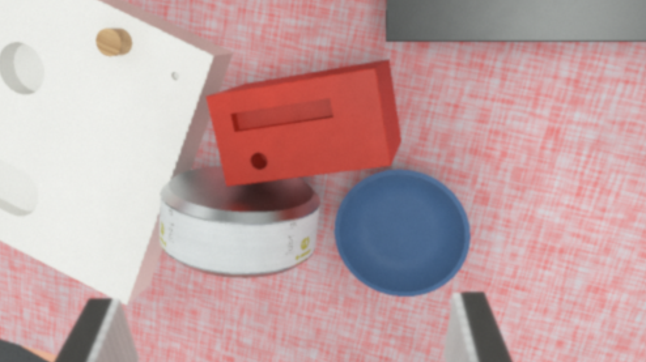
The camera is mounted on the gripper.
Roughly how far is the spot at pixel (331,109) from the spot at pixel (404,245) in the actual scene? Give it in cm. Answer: 10.5 centimetres
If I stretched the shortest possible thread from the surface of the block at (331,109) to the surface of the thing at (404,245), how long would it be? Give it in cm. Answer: 1.2 centimetres
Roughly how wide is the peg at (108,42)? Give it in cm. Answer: 1.5 centimetres
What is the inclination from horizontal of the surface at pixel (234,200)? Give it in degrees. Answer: 90°
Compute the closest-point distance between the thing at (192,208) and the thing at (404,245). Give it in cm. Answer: 1.2 centimetres
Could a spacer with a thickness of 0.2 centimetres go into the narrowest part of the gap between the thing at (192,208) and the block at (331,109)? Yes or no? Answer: yes
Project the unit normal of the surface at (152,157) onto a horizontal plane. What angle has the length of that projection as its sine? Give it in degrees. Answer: 0°
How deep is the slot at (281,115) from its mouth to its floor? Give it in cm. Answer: 0.7 centimetres
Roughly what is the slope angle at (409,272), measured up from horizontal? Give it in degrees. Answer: 35°
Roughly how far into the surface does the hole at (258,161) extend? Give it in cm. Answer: 1.6 centimetres
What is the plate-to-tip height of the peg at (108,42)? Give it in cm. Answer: 1.1 centimetres
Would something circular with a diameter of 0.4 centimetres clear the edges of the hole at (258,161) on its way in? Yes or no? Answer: yes
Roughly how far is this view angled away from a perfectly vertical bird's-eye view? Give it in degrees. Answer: 20°
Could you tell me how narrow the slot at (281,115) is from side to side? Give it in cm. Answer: 0.9 centimetres
